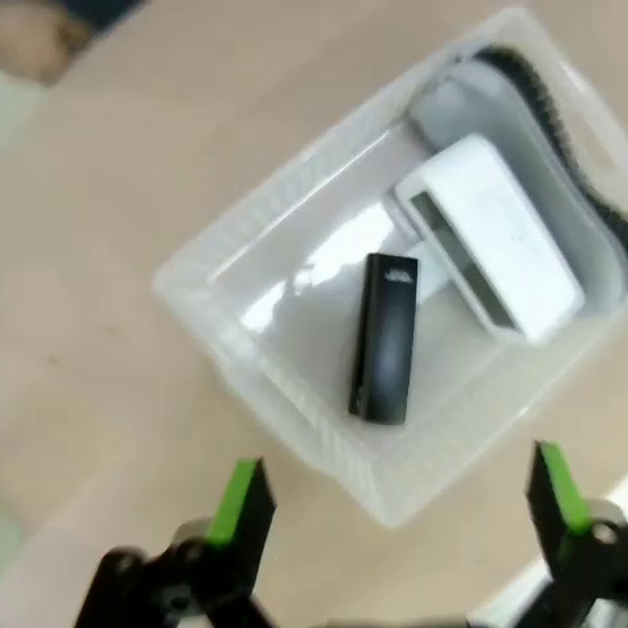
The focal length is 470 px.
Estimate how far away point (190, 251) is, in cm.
25.8
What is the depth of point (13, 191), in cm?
29.5
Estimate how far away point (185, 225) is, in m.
0.321
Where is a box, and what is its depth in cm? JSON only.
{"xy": [492, 236], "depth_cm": 27.7}
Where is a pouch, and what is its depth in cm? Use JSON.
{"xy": [597, 250], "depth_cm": 26.7}
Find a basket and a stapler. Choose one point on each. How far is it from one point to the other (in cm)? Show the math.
Basket: at (224, 295), depth: about 33.0 cm
Stapler: at (383, 338), depth: about 30.8 cm
Offset across the image: about 11.7 cm
Depth offset = 33.0 - 30.8 = 2.2 cm
Straight-line distance = sqrt(offset across the image^2 + depth offset^2) = sqrt(11.7^2 + 2.2^2) = 11.9 cm
